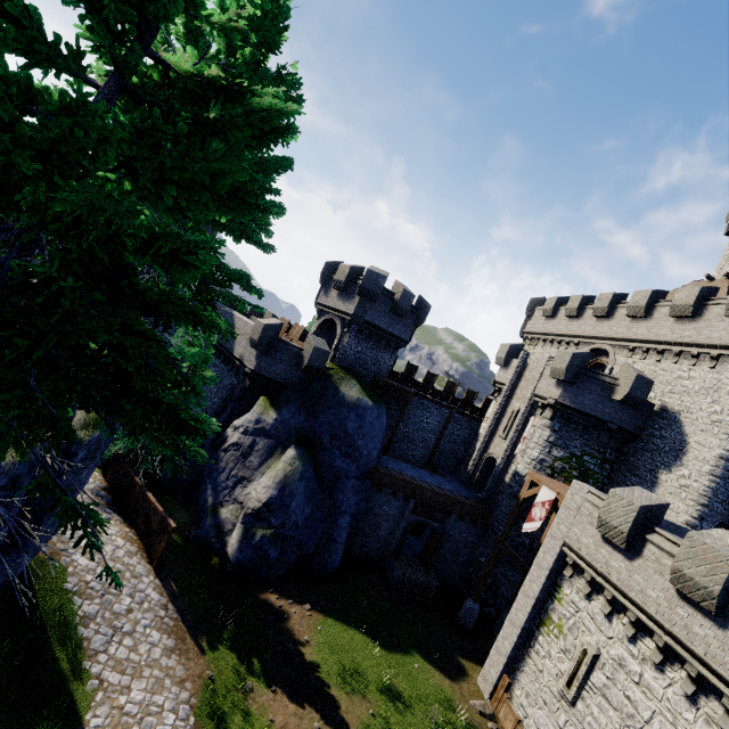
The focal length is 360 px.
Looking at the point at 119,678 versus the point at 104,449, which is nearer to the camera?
the point at 104,449

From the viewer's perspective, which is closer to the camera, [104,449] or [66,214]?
[66,214]

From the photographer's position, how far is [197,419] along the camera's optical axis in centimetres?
386

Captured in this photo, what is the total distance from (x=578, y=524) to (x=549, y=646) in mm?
5198

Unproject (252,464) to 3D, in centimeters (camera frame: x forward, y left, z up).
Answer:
(2033, 626, -556)

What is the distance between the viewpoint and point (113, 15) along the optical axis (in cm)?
341

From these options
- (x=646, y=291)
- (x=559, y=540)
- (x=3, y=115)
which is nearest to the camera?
(x=3, y=115)

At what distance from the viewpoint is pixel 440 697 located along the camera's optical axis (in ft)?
51.6

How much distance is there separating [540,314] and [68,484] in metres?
36.2

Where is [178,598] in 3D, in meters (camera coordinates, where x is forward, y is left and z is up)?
(14.33, 7.32, -9.20)

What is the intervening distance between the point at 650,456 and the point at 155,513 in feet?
84.1

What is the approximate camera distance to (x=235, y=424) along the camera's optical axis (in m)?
21.7

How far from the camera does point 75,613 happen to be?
11.8 meters

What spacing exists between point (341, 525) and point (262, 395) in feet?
30.7

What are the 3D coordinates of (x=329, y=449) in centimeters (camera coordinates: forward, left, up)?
(2177, 207, -507)

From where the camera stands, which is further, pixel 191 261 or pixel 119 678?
pixel 119 678

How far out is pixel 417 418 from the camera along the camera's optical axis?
99.5ft

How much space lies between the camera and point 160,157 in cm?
352

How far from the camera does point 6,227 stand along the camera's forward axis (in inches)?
161

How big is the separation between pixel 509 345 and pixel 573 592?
1785 cm

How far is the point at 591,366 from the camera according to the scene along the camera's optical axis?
27.9 m

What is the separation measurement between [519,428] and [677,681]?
1479 centimetres

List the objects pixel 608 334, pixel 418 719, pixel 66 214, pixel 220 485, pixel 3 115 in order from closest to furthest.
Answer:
pixel 3 115, pixel 66 214, pixel 418 719, pixel 220 485, pixel 608 334
